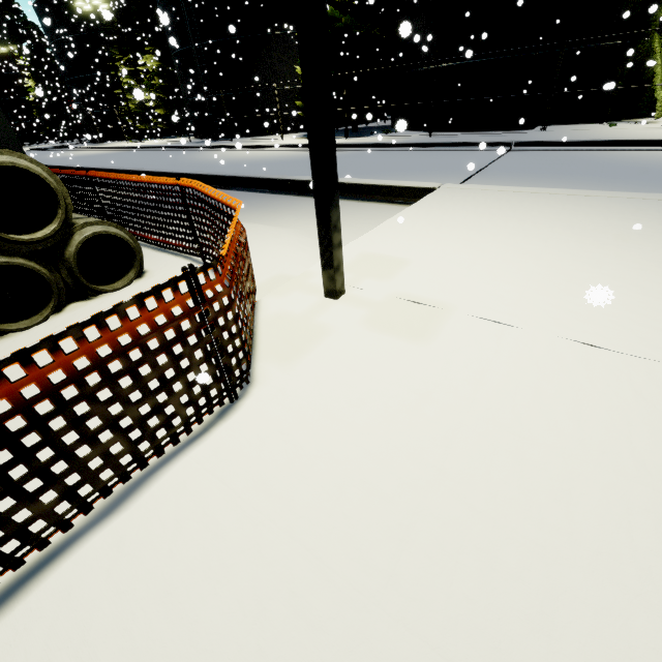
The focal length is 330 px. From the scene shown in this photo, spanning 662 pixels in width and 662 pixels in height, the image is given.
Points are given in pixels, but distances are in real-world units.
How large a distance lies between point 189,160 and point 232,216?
1777cm

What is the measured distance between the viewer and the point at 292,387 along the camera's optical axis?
2.60m

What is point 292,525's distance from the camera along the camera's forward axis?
175 centimetres

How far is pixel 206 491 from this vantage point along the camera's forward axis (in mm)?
1944

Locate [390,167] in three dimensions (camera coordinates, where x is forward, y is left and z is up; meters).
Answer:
(11.62, -2.09, 5.75)

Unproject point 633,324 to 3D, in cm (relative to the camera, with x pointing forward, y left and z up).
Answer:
(290, -265, 6)

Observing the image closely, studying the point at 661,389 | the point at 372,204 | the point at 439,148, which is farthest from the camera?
the point at 439,148

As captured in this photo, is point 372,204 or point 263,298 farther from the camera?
point 372,204

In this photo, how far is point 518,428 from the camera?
2.14 m

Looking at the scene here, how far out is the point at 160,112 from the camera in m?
32.5

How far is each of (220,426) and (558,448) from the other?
2175mm

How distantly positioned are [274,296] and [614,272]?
12.6ft

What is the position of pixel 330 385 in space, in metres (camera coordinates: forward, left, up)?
(2.58, 0.00, -0.42)

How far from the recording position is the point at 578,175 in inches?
336

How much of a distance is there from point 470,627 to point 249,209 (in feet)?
30.7

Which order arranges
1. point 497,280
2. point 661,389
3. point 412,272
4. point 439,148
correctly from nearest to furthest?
point 661,389
point 497,280
point 412,272
point 439,148

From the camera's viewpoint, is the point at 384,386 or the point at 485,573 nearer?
the point at 485,573

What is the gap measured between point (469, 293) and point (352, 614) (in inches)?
119

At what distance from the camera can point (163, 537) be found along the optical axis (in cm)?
176

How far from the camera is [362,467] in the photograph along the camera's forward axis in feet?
6.56

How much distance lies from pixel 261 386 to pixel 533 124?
64.7 feet

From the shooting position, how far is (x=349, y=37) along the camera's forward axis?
60.5ft

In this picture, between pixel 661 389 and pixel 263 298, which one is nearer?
pixel 661 389
